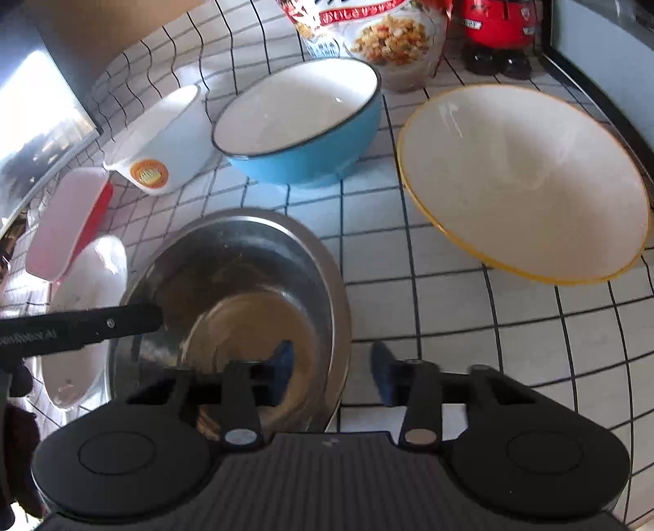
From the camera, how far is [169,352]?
0.582 ft

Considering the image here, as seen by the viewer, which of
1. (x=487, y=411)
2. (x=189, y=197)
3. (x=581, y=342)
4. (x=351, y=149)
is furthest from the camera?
(x=189, y=197)

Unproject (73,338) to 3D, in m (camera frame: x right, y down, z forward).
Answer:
(-0.134, 0.033, 0.113)

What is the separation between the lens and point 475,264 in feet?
0.596

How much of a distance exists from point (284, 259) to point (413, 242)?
0.091m

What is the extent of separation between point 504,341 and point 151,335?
220mm

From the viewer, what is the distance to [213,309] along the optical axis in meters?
0.192

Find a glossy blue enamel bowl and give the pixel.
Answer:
(303, 135)

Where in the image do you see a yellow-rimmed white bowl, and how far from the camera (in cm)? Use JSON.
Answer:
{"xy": [527, 184], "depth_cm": 17.3}

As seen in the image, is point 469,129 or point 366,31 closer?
point 469,129

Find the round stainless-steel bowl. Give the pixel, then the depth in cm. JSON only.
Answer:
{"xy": [245, 294], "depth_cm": 19.0}

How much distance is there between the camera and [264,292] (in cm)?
18.7

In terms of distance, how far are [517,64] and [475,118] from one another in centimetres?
21.2

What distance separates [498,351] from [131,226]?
15.88 inches

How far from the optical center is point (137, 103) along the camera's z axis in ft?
1.228

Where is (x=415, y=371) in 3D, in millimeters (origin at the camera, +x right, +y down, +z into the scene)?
(26, 29, 88)

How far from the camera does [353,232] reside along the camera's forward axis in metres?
0.220

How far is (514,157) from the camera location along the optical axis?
0.170m

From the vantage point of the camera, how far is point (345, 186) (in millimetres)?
243

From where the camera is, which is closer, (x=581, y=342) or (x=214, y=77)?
(x=581, y=342)
